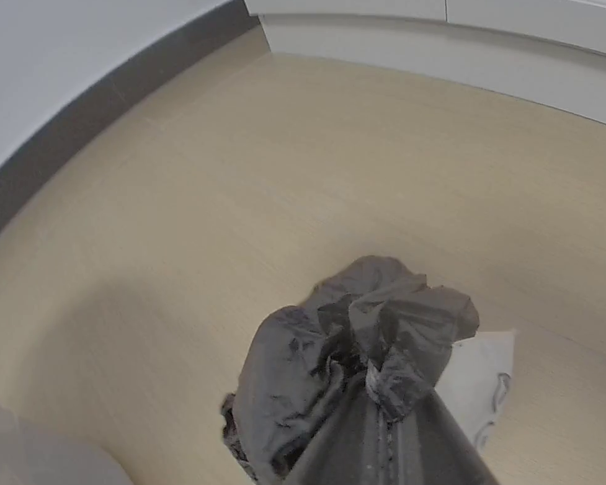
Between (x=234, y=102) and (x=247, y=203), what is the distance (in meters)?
0.250

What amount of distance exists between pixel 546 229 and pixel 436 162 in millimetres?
124

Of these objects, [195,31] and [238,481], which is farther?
[195,31]

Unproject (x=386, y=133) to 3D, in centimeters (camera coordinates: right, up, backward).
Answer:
(9.0, 12.2, -33.7)

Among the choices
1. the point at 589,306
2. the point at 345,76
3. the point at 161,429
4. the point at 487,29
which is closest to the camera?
the point at 589,306

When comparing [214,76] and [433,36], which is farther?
[214,76]

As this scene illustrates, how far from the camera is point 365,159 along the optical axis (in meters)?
0.323

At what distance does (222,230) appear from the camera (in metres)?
0.332

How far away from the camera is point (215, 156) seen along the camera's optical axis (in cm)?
41.9

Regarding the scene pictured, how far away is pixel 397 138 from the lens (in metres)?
0.326

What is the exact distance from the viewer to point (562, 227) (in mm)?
203

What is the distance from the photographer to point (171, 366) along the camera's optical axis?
0.861ft

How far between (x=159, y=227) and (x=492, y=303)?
350 mm

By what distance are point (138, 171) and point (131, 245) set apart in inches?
6.05

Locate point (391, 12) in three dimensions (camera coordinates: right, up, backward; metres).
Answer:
(0.096, 0.285, -0.327)

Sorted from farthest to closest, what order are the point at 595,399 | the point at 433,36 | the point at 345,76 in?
the point at 345,76 → the point at 433,36 → the point at 595,399

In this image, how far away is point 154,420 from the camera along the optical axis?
0.789 feet

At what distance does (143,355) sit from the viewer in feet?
0.911

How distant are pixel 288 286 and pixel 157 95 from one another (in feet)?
2.001

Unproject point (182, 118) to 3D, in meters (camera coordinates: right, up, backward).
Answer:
(-0.216, 0.206, -0.531)

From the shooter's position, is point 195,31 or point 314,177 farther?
point 195,31

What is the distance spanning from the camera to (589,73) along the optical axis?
0.687ft

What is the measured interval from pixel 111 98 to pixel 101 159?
0.533 ft
